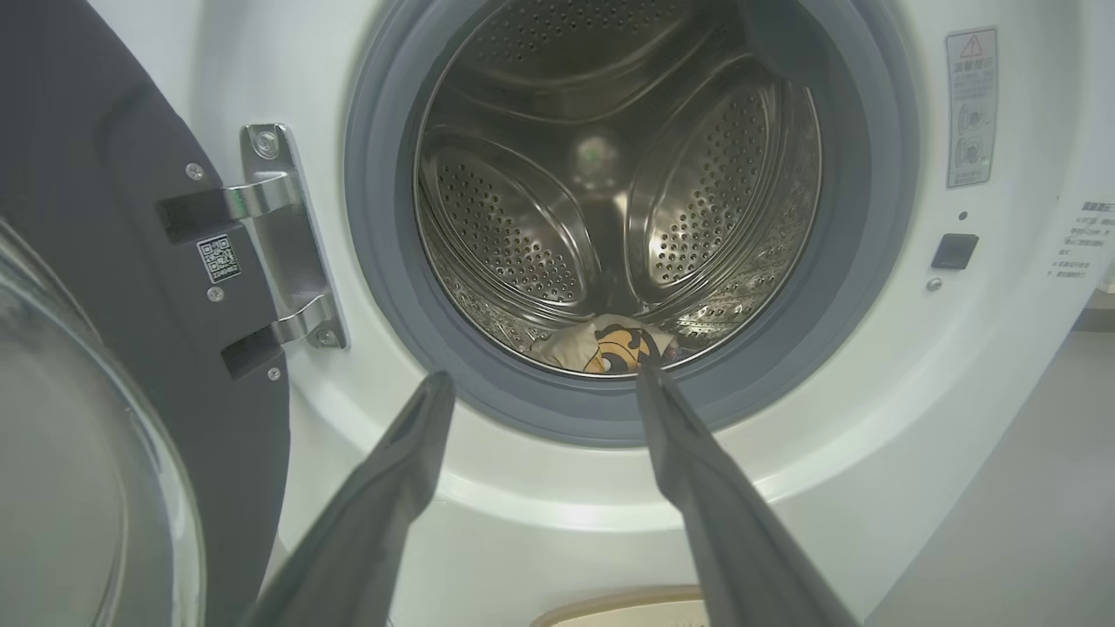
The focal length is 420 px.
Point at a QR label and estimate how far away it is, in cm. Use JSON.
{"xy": [214, 249], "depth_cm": 19.3}
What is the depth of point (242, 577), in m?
0.23
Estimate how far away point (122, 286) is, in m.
0.16
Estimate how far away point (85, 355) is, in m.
0.15
